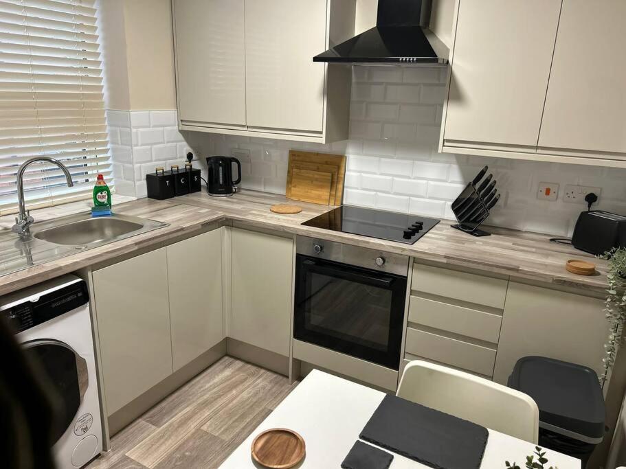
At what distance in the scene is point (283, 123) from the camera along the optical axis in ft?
8.61

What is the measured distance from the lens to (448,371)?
1.44m

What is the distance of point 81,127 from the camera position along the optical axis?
104 inches

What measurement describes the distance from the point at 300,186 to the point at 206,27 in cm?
106

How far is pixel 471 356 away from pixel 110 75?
2.44 meters

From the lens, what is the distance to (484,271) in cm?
201

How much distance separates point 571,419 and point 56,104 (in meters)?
2.73

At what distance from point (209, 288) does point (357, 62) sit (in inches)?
55.6

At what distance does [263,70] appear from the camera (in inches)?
103

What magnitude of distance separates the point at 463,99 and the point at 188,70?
164 cm

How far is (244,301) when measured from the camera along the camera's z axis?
2.71m

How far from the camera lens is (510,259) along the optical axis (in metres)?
2.01

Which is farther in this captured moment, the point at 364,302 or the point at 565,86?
the point at 364,302

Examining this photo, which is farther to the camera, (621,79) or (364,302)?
(364,302)

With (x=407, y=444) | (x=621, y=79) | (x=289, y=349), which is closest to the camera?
(x=407, y=444)

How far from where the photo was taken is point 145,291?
86.8 inches

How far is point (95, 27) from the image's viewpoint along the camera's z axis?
104 inches

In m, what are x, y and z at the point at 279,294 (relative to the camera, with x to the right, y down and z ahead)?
(-0.18, 0.33, 2.57)

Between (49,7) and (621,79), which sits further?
(49,7)

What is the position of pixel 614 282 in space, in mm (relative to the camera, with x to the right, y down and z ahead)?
(1095, 175, 1723)

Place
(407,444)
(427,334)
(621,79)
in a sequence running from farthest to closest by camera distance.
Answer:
(427,334) > (621,79) > (407,444)

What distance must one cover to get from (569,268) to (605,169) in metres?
0.61

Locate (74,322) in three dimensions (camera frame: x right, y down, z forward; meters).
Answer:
(-0.93, 0.34, 1.85)
